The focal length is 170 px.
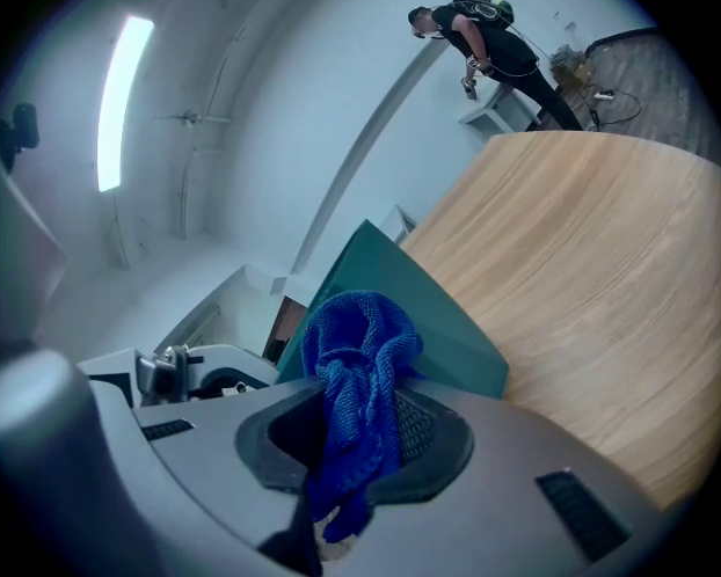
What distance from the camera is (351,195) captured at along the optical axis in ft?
6.54

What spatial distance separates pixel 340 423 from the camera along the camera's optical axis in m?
0.07

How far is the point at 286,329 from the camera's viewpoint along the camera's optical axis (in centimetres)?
369.0

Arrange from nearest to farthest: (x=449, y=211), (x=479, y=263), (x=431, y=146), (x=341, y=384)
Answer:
(x=341, y=384)
(x=479, y=263)
(x=449, y=211)
(x=431, y=146)

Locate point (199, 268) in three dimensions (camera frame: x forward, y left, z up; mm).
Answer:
(1929, 2231, 280)

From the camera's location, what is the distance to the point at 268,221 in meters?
2.20

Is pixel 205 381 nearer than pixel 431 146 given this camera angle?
Yes

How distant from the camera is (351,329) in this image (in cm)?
10.2

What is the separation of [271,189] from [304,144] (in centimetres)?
70.2

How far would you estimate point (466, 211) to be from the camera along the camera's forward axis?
521mm

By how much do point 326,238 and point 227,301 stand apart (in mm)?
2852

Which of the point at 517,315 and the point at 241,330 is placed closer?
the point at 517,315

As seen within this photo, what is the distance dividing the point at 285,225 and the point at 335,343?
2.51 m

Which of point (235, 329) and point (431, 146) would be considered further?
point (235, 329)

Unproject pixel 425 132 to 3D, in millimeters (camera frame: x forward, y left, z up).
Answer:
(1457, -709, 1668)

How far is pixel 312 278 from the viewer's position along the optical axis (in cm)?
282.1

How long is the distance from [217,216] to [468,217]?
320.9 centimetres

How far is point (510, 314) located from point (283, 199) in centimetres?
246.6

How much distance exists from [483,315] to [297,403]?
1.130 feet

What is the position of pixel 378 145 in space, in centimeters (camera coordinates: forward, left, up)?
(162.1, -20.4, 157.8)

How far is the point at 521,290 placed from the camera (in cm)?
24.3

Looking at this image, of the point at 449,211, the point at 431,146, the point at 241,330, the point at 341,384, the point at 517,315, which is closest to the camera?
the point at 341,384

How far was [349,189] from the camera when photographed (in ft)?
6.41
